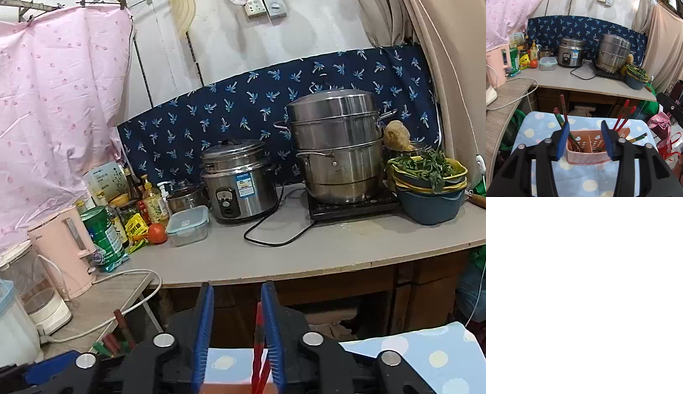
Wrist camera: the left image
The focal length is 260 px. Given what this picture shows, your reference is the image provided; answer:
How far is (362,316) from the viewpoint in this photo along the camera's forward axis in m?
0.984

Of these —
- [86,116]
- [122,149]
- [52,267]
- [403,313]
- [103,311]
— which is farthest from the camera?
[122,149]

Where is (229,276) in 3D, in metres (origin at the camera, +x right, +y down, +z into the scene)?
(-0.031, 0.192, 0.600)

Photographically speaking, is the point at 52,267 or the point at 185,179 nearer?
the point at 52,267

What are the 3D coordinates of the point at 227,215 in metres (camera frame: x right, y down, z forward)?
(-0.054, 0.061, 0.874)

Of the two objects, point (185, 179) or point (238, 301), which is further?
point (185, 179)

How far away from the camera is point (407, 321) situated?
0.693m

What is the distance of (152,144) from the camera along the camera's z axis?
3.847ft

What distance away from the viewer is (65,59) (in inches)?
31.16

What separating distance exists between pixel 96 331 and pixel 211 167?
611 millimetres

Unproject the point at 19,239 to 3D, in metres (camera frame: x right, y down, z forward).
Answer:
(-0.701, 0.109, 0.579)

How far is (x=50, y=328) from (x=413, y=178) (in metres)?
0.977

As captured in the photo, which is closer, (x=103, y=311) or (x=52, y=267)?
(x=103, y=311)

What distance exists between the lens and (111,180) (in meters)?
1.099

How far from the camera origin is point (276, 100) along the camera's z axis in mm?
989

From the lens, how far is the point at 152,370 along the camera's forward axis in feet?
0.186

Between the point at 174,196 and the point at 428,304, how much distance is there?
106.8 cm

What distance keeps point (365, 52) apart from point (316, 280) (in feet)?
2.924

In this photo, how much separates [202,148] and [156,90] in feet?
1.345

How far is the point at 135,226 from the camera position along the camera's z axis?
959 millimetres

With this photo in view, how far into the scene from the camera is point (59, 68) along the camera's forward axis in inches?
30.90

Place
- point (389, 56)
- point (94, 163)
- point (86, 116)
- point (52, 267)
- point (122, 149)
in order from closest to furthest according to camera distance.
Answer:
point (52, 267) → point (389, 56) → point (86, 116) → point (94, 163) → point (122, 149)

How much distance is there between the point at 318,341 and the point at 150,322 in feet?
2.488
